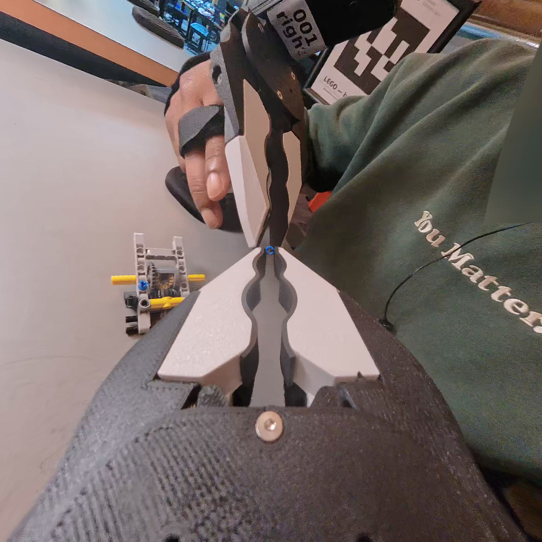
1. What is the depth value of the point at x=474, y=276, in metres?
I'd say 0.183 metres.
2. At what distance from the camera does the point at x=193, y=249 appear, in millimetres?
It's 259 millimetres away.
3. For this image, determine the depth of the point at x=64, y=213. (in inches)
Roughly 8.3 inches.
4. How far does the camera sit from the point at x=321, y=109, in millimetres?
About 347 millimetres.
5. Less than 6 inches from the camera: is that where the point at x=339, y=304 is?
yes
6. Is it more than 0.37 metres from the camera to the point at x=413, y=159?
no
